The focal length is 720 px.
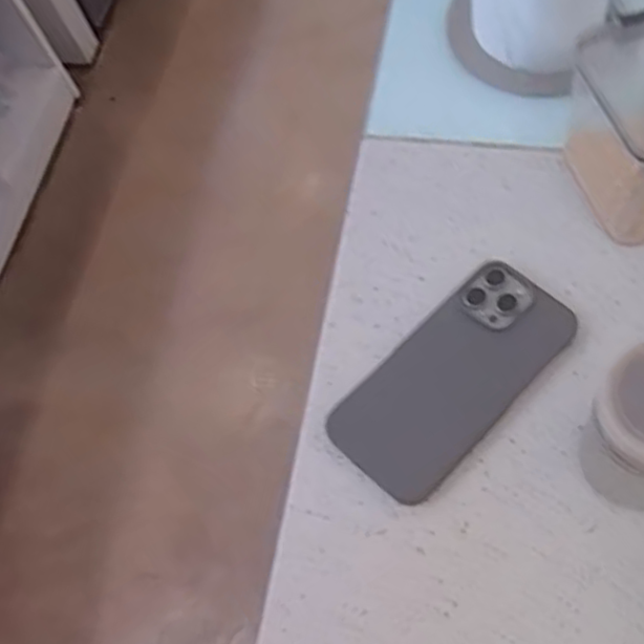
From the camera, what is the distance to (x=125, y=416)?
137.1 cm

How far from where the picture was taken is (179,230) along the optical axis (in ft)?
5.095

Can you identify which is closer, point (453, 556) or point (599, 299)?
point (453, 556)

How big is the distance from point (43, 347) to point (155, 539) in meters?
0.417

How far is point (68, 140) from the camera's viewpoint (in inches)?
66.30

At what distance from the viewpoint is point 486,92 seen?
614 mm

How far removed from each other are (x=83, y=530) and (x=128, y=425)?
192 mm

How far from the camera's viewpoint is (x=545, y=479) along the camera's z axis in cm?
40.4

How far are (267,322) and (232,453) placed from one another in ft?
0.889

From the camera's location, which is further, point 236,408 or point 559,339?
point 236,408

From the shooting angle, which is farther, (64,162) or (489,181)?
(64,162)

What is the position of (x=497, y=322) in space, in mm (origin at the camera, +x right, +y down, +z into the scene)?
(113, 0, 449)

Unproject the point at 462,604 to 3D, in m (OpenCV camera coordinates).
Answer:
(0.077, 0.156, 0.380)

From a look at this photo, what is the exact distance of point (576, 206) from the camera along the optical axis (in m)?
0.486

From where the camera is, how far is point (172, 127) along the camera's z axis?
1688mm

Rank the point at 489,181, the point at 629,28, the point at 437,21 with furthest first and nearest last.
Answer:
the point at 437,21 → the point at 489,181 → the point at 629,28

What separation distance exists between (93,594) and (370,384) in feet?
3.199

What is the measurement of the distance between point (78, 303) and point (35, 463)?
0.310 metres

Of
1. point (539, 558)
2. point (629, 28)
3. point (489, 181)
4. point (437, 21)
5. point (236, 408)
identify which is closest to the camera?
point (539, 558)

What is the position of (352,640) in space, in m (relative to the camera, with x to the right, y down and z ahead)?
(0.017, 0.174, 0.383)

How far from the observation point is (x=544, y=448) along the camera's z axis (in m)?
0.413

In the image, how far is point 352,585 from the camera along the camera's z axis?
39.8cm

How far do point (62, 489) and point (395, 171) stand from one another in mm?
1012
